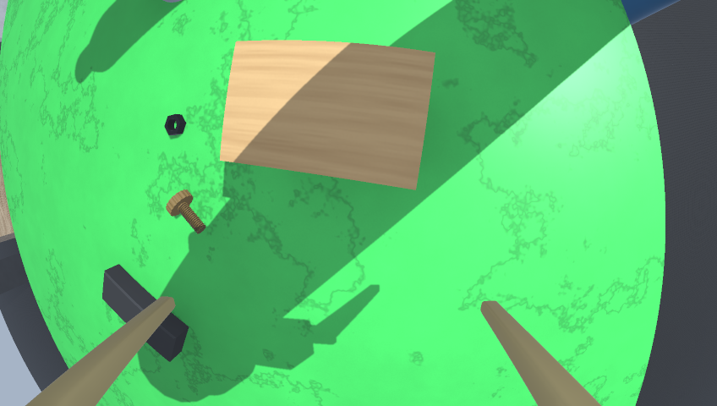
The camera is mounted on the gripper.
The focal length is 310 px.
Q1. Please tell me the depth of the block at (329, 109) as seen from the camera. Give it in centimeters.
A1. 10 cm

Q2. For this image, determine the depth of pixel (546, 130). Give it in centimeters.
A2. 15 cm

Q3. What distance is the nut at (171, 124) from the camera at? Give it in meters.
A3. 0.18 m

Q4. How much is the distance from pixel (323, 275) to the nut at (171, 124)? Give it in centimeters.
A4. 14 cm

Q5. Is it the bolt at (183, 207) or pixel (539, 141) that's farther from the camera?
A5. the bolt at (183, 207)

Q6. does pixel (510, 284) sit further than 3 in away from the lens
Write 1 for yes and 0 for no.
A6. 1

